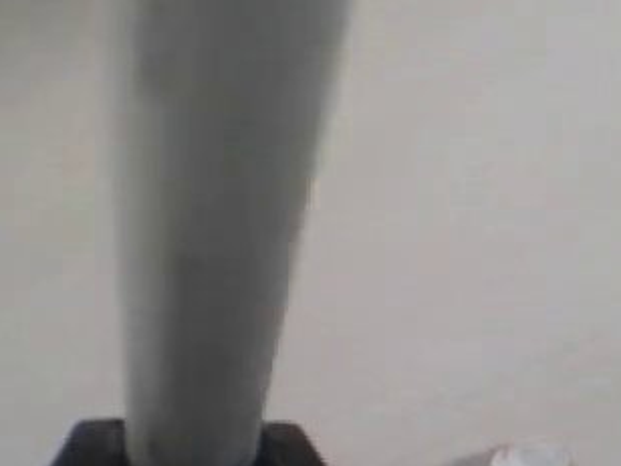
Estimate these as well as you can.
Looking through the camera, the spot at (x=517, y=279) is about 27 centimetres away.
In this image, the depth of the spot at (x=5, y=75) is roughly 24 centimetres.
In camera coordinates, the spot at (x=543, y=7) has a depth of 24 centimetres.
